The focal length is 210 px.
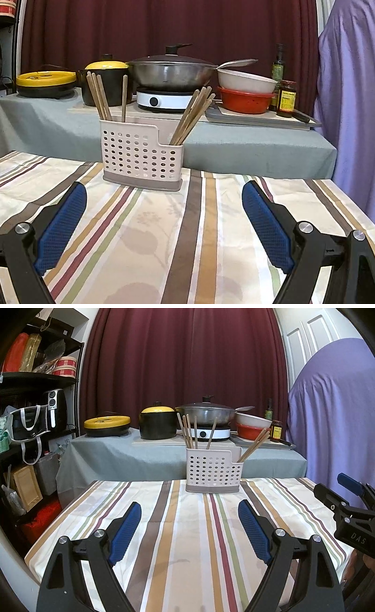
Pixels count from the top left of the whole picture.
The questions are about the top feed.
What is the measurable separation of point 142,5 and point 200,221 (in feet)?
3.579

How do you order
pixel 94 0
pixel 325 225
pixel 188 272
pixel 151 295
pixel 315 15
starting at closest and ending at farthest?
pixel 151 295, pixel 188 272, pixel 325 225, pixel 315 15, pixel 94 0

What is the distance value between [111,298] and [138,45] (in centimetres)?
113.2

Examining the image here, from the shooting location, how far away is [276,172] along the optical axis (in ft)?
1.964

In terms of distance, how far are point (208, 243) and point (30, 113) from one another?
75.2 centimetres

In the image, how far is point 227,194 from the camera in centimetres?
46.2

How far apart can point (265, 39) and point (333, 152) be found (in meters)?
0.700

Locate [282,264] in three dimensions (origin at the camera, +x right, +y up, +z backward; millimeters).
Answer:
(39, -46, -71)

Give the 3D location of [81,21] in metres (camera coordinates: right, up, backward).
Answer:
(-0.600, 0.742, -0.933)

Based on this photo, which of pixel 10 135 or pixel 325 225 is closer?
pixel 325 225

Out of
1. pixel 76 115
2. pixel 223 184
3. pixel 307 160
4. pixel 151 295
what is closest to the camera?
pixel 151 295

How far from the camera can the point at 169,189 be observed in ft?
1.511

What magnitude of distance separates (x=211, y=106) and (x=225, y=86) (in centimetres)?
9.8

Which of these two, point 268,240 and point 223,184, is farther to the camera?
point 223,184

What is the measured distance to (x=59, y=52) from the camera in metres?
1.016

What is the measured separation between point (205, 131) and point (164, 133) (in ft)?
0.625

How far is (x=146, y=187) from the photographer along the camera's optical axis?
18.13 inches

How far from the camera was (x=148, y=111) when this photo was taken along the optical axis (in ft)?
2.270

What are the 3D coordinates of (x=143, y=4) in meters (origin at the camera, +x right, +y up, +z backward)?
(-0.221, 0.792, -0.919)

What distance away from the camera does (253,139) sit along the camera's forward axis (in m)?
0.592

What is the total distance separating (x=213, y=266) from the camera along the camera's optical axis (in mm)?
270

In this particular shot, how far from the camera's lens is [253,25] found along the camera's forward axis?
916 mm

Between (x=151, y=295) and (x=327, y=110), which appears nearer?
(x=151, y=295)
